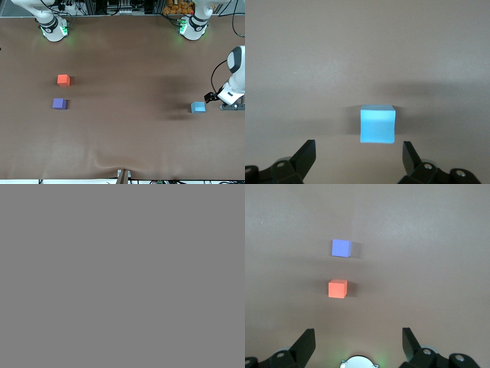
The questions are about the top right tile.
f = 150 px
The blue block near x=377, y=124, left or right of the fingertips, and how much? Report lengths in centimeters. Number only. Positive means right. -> 2.5
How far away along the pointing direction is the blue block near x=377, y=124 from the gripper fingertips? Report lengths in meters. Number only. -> 0.090
